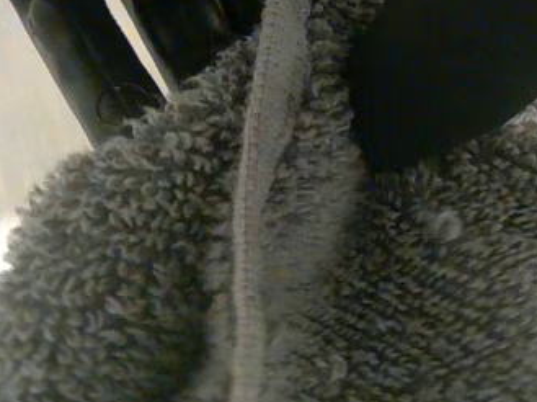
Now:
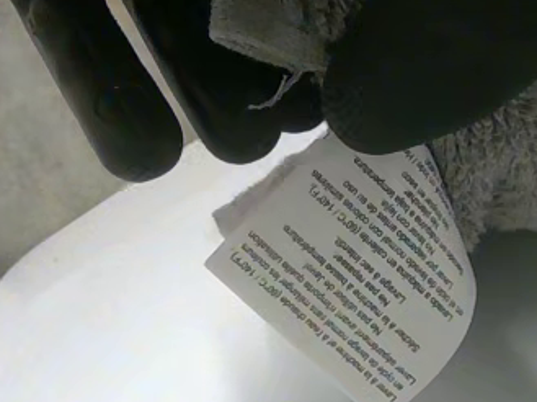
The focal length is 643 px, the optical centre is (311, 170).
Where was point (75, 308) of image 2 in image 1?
out of view
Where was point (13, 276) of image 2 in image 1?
out of view
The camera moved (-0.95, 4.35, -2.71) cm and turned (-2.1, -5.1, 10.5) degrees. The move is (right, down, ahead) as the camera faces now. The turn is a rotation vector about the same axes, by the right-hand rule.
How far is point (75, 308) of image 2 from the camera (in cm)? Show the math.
Same point in image 1: out of view, so can't triangulate
Depth ≈ 46.2 cm
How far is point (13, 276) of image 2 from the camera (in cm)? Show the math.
Same point in image 1: out of view, so can't triangulate
Depth ≈ 62.0 cm
